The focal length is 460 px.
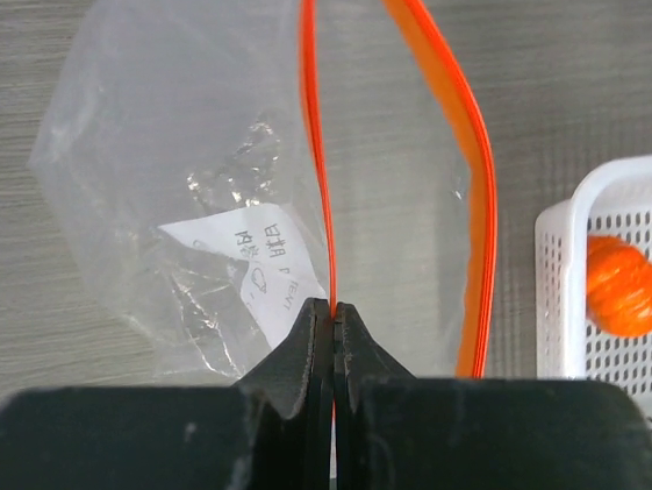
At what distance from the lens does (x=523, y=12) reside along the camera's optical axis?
35.7cm

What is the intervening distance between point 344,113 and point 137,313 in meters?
0.219

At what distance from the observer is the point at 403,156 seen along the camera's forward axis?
1.180 ft

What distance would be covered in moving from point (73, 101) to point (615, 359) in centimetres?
49.2

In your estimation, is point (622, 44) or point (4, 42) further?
point (622, 44)

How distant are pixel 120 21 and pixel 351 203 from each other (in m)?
0.208

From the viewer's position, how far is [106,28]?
1.065 ft

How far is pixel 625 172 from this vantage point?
0.891 feet

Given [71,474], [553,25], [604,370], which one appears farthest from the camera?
[604,370]

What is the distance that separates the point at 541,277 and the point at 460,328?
0.078 metres

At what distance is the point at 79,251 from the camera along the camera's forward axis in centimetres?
34.0

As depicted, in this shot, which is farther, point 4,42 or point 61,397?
point 4,42

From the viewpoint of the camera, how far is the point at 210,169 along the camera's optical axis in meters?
0.344

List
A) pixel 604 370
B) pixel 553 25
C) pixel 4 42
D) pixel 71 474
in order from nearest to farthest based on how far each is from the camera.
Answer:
pixel 71 474
pixel 4 42
pixel 553 25
pixel 604 370

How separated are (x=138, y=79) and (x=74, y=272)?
0.148m

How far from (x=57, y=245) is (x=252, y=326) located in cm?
15.5

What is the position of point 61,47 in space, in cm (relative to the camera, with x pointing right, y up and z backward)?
(-18.3, 13.7, -32.3)

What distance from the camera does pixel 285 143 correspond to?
34.8 centimetres

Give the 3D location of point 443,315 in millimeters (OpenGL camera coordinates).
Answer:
(99, -60, -380)

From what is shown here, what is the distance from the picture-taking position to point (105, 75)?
12.91 inches

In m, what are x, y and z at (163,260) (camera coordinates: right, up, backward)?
(-0.123, -0.012, -0.348)

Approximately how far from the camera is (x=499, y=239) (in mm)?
377
